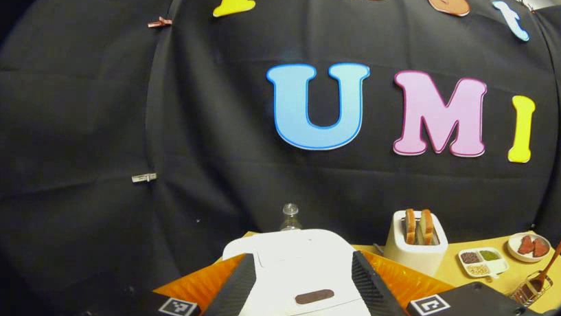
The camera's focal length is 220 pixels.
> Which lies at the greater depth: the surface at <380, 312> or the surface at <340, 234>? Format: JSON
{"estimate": "surface at <340, 234>"}
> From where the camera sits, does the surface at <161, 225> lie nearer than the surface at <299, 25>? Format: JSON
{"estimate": false}
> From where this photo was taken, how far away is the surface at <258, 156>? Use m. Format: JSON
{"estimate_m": 0.735}
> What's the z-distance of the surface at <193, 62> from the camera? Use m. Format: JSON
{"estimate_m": 0.737}
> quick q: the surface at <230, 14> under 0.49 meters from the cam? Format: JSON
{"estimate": false}
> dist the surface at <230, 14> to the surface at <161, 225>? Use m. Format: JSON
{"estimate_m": 1.029}
